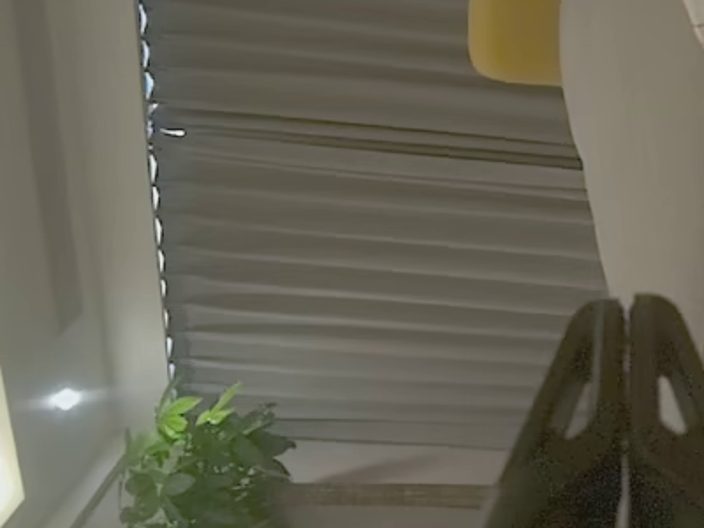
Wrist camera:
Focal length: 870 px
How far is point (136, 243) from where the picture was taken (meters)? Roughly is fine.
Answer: 4.47 meters
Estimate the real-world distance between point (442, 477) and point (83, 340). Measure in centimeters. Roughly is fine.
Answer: 177 centimeters
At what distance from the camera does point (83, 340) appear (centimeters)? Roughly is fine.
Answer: 454 centimeters
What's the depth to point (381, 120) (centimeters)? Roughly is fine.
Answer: 404 centimeters
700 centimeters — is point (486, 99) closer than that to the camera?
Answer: yep
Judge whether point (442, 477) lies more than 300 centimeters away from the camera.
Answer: yep
